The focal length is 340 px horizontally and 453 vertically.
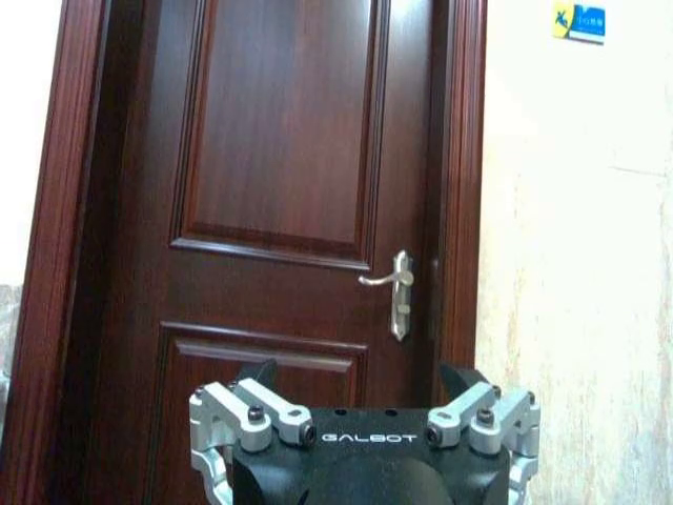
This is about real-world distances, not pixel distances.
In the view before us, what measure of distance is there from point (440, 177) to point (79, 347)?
752 mm

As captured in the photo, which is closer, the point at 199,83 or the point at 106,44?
the point at 106,44

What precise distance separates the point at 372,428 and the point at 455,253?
570mm

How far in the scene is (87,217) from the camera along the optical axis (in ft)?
2.129

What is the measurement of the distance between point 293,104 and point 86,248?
1.552 ft

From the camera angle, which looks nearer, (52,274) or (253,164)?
(52,274)

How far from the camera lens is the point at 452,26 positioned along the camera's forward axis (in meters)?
0.719

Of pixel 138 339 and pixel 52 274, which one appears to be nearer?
pixel 52 274

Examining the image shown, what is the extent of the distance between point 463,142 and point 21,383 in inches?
34.22

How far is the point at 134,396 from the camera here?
704mm

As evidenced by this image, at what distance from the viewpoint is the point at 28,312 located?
603mm

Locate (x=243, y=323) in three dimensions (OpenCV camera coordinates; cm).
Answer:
(-20.5, 10.6, 73.2)

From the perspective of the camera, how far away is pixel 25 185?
0.633 metres

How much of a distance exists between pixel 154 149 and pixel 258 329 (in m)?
0.376

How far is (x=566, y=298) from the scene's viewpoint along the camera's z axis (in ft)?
2.225

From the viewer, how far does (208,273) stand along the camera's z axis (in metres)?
0.736

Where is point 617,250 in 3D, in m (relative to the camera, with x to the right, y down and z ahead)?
(0.570, -0.010, 0.693)

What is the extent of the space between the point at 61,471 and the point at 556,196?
103.0 cm

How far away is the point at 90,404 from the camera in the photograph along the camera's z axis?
2.237 feet

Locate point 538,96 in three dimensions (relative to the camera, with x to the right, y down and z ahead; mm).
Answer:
(417, -252, 707)

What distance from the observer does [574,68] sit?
0.718 meters
